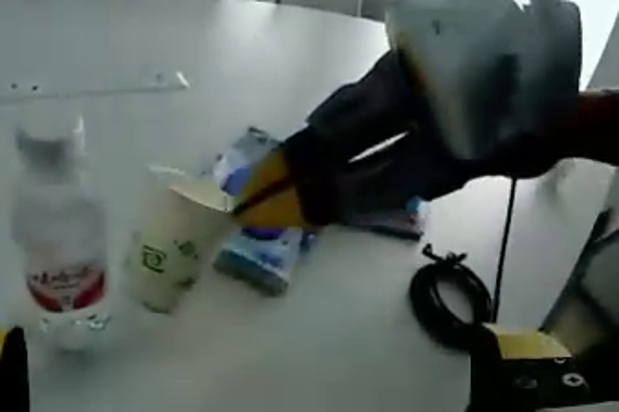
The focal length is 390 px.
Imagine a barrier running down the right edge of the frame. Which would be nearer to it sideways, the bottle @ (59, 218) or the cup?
The cup
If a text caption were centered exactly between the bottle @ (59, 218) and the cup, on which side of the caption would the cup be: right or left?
Right
